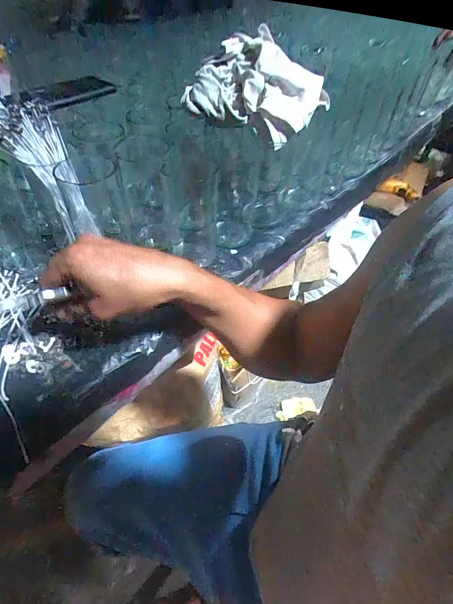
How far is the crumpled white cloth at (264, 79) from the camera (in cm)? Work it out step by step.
Edges: (221, 42), (309, 123)
Actual size ~ 16.9 cm
Size in the image = sqrt((309 - 221)**2 + (123 - 42)**2) = 120 px
Focal length ~ 320 px
Distance = focal length * actual size / size in the image = 320 * 16.9 / 120 = 45.1 cm
